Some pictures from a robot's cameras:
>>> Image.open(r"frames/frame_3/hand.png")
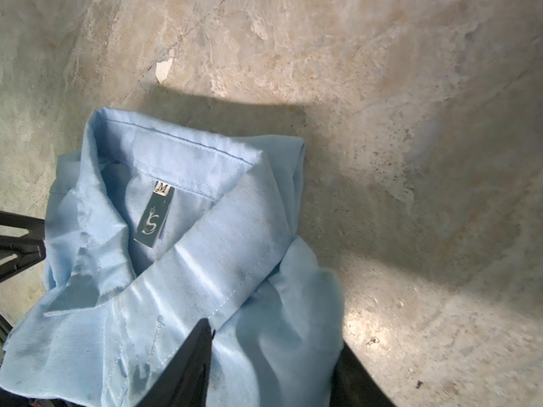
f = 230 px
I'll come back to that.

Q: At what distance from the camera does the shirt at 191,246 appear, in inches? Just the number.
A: 4.4
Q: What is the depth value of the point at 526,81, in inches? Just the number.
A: 3.7
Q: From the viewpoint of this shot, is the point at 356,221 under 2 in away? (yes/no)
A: no
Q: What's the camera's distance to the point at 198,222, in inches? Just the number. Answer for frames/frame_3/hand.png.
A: 4.3
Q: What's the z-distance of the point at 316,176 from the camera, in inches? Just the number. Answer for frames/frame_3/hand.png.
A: 5.2
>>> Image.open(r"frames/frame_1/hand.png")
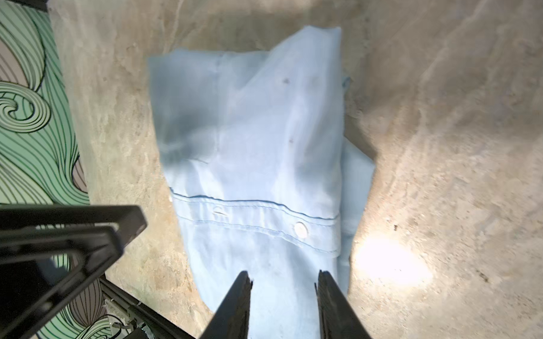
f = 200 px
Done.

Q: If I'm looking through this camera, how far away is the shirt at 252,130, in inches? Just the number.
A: 5.6
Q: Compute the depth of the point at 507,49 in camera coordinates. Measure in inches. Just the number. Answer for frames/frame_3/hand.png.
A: 3.7
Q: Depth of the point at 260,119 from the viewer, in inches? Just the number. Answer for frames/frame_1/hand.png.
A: 5.4
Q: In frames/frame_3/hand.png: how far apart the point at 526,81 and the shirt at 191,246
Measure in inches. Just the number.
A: 6.1
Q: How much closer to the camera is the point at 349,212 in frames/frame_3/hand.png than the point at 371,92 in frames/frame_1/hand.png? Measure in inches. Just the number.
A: 1.1
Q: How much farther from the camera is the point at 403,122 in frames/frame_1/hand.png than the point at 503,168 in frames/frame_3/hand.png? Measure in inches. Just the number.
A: 1.9
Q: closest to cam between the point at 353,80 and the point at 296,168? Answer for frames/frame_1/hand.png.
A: point at 296,168
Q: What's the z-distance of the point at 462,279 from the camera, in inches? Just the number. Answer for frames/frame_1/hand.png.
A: 5.6
